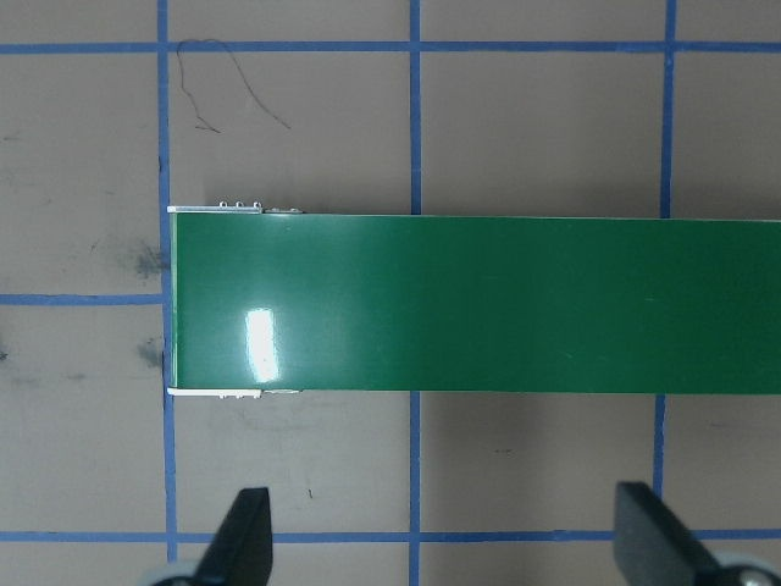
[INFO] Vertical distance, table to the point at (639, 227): 7 cm
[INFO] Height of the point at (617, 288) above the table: 7 cm
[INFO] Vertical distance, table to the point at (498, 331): 7 cm
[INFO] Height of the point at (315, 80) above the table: 0 cm
